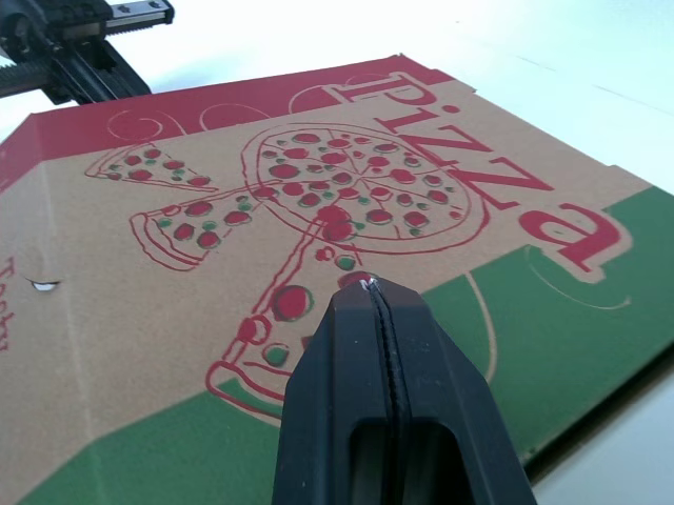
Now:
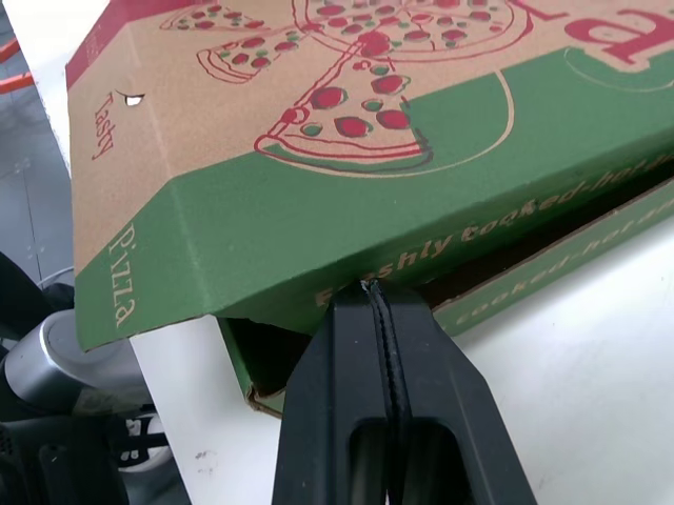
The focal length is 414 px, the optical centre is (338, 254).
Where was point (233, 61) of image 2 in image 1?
[175, 235]
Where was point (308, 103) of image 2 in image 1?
[268, 310]
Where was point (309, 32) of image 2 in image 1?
[262, 199]
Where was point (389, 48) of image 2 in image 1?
[352, 232]
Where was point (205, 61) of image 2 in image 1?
[141, 232]
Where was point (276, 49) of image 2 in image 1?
[226, 222]
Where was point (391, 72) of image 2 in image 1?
[358, 266]
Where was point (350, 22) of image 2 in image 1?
[306, 190]
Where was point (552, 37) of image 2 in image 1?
[510, 231]
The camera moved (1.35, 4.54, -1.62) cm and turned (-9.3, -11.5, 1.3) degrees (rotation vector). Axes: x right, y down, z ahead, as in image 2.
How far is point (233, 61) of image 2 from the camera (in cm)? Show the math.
In image 1: (175, 235)
Lens distortion: small
Without the rotation = (175, 235) rotated by (9.3, 11.5, -1.3) degrees = (262, 172)
Disparity in y = 172 - 61 = 111 px
Pixels from centre = 172 - 254 = -82 px
Depth = (focal length * move down - pixels from centre * move ahead) / disparity = (414 * 4.54 - (-82) * (-1.62)) / 111 = (1879.56 - 132.84) / 111 = 1746.72 / 111 = 15.7 cm
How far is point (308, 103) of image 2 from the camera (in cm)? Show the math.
In image 1: (268, 310)
Lens distortion: small
Without the rotation = (268, 310) rotated by (9.3, 11.5, -1.3) degrees = (353, 243)
Disparity in y = 243 - 103 = 140 px
Pixels from centre = 243 - 254 = -11 px
Depth = (focal length * move down - pixels from centre * move ahead) / disparity = (414 * 4.54 - (-11) * (-1.62)) / 140 = (1879.56 - 17.82) / 140 = 1861.74 / 140 = 13.3 cm
